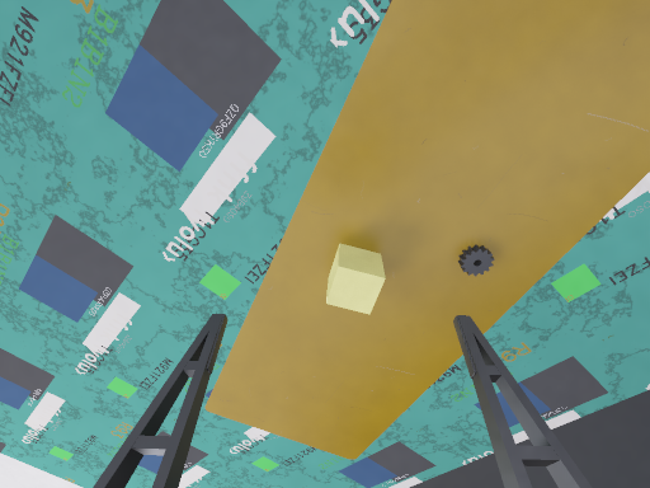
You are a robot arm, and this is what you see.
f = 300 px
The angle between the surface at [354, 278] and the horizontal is 1 degree.
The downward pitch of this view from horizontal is 62 degrees.
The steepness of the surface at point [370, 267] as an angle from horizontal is 89 degrees.
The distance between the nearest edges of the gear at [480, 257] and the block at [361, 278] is 6.7 cm.
